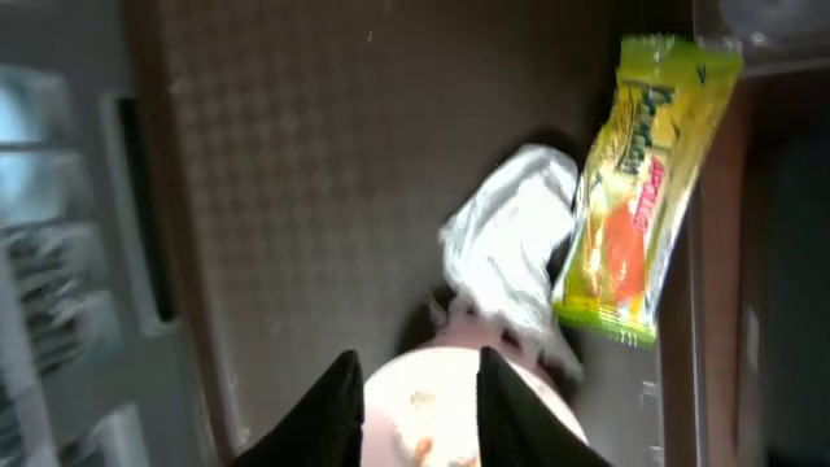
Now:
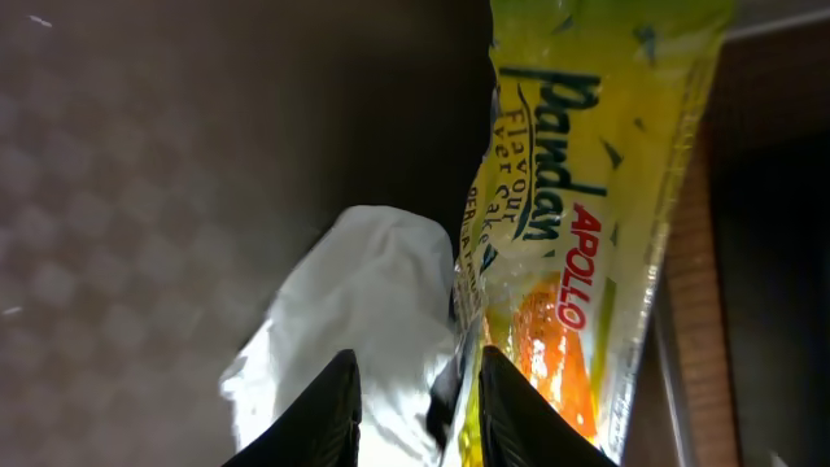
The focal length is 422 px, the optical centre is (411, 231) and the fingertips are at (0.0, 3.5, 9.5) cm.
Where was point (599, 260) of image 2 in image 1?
[661, 189]
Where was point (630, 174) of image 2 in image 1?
[684, 141]
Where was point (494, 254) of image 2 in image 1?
[601, 178]
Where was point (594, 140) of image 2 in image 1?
[667, 121]
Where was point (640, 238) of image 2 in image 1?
[683, 176]
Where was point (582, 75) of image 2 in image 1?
[666, 87]
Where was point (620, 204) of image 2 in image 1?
[676, 158]
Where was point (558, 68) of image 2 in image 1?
[653, 82]
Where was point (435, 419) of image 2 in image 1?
[550, 268]
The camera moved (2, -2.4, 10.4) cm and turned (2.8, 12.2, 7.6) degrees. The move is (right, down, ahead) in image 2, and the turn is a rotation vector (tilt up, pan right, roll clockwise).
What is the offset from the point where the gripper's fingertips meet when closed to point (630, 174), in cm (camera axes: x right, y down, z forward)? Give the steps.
In image 1: (684, 141)
Lens distortion: small
Without the rotation = (684, 141) rotated by (-2.8, -12.2, -7.6) degrees = (558, 144)
Parallax in x = 558 - 630 = -72 px
Pixels from centre = 558 - 411 = 147 px
Depth = (focal length · move right - pixels from centre · move ahead) / parallax = (422 · 2 - 147 · 10.4) / (-72) = (844 - 1528.8) / (-72) = -684.8 / (-72) = 9.5 cm
Right of the camera = (x - centre x) · depth / focal length = (630 - 411) · 9.5 / 422 = 4.9 cm
Down from the camera = (y - centre y) · depth / focal length = (174 - 231) · 9.5 / 422 = -1.3 cm
Offset = (right, down, depth) - fingertips = (4.9, -1.3, 9.5) - (0.0, 3.5, 9.5) = (4.9, -4.8, 0.0) cm
Between the fingers? no
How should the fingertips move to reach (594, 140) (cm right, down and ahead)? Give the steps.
In image 1: (667, 121)
Lens distortion: too large to triangulate
Estimated depth ≈ 9.0 cm
Right of the camera = (x - centre x) · depth / focal length = (594 - 411) · 9.0 / 422 = 3.9 cm
Down from the camera = (y - centre y) · depth / focal length = (140 - 231) · 9.0 / 422 = -1.9 cm
Offset = (right, down, depth) - fingertips = (3.9, -1.9, 9.0) - (0.0, 3.5, 9.5) = (3.9, -5.4, -0.5) cm
Between the fingers? no
